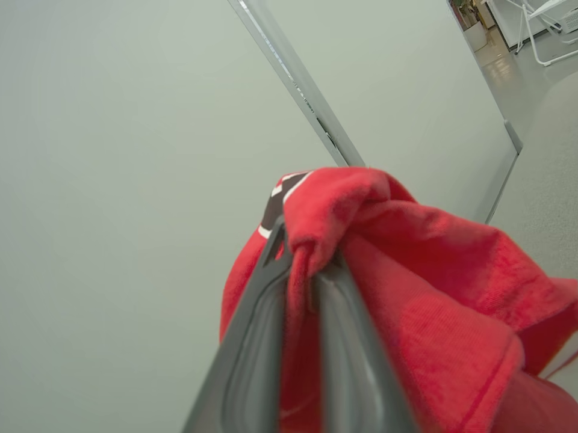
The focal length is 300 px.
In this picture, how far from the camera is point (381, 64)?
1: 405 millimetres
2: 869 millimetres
2
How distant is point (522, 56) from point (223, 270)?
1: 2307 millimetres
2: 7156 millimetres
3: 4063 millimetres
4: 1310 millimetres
3
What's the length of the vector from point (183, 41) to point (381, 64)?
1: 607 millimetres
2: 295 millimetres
1
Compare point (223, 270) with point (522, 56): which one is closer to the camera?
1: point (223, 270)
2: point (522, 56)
1
